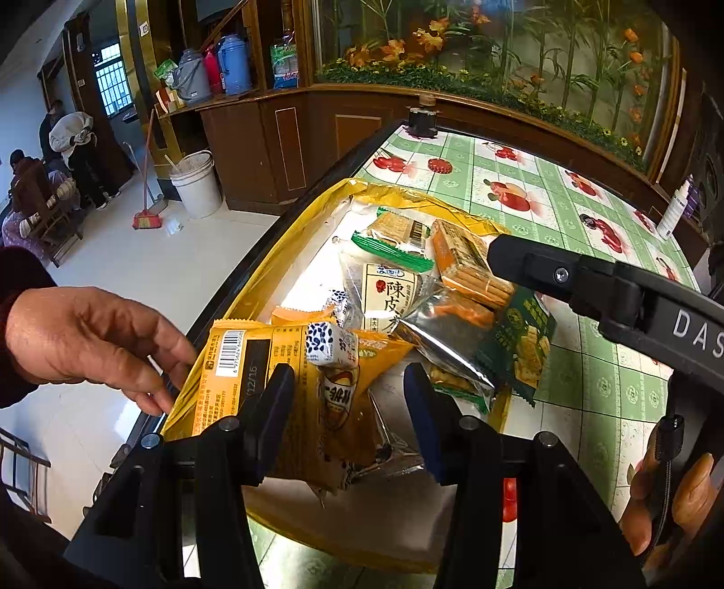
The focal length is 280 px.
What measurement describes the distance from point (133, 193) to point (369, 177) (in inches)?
116.89

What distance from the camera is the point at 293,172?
1402 mm

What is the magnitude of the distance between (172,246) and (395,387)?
1.756 meters

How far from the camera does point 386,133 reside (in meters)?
0.473

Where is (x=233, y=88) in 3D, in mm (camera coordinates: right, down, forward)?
(-601, -1093, 1065)

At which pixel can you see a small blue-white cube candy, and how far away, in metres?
(328, 344), 0.130 metres

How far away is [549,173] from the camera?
42.0cm

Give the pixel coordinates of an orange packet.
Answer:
(292,359)

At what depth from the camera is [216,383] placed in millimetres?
136

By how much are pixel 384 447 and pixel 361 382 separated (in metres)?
0.045

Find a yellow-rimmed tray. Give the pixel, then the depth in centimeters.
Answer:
(312, 213), 23.9 centimeters

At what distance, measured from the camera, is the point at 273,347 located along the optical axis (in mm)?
145

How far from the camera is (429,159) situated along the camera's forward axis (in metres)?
0.398

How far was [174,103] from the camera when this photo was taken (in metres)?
1.122

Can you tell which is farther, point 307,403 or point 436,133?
point 436,133

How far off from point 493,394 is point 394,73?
4.285 ft

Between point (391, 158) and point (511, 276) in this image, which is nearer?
point (511, 276)

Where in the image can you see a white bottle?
(679, 209)

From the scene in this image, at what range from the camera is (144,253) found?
4.777ft

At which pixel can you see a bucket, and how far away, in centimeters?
(195, 181), 143.1 centimeters

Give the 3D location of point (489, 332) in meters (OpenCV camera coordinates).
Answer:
(0.079, 0.020, 0.142)

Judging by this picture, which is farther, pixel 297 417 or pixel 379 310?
pixel 379 310
